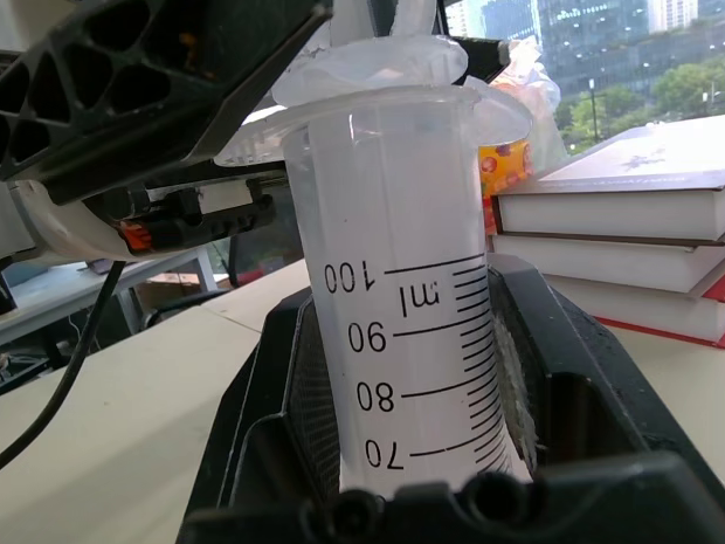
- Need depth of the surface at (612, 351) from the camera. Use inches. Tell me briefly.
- Roughly 2.5 inches.
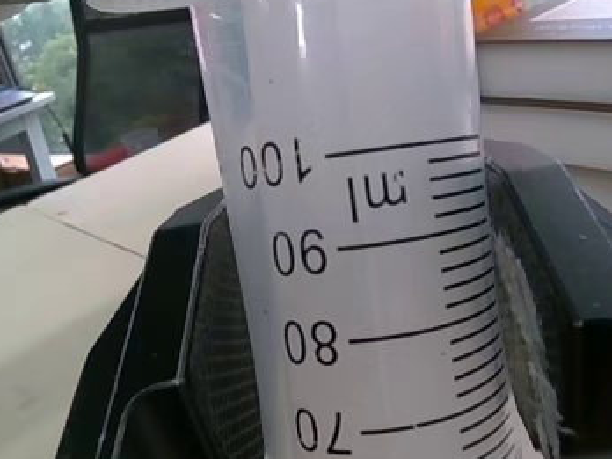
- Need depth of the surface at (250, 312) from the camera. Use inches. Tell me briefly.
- Roughly 3.4 inches.
